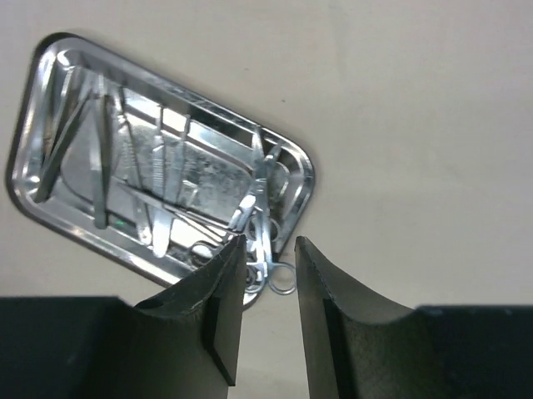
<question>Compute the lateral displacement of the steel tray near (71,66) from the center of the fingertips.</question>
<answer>Left 161 mm.</answer>
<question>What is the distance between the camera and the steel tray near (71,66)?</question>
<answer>Approx. 260 mm.</answer>
